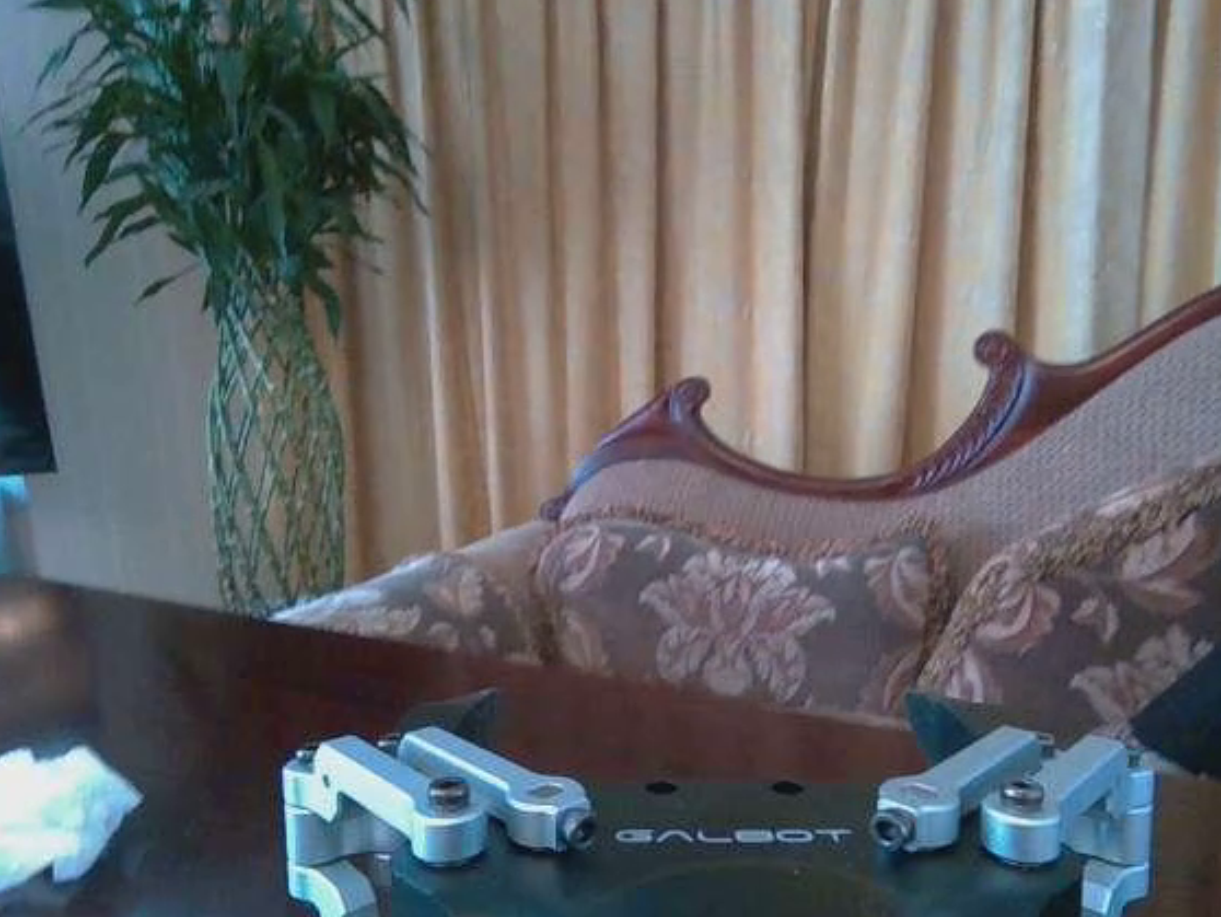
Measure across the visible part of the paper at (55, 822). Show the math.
True span ≈ 4.2 cm
Edges: (53, 759), (58, 881)
Span in the image = √((58 - 53)² + (881 - 759)²) = 122 px
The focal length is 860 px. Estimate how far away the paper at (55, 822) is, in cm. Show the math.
Distance = focal length × true span / span in the image = 860 × 4.2 / 122 = 29.6 cm
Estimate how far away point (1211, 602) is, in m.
1.083
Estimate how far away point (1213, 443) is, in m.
1.231
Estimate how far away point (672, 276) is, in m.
2.215
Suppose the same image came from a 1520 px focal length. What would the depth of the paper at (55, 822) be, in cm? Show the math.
Distance = focal length × true span / span in the image = 1520 × 4.2 / 122 = 52.3 cm
